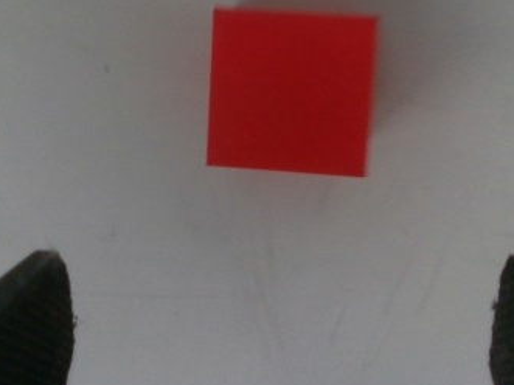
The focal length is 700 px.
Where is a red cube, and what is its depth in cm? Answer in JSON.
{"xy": [294, 59], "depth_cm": 21.1}
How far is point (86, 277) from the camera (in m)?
0.276
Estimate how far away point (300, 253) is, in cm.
26.8
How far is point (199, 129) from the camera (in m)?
0.262
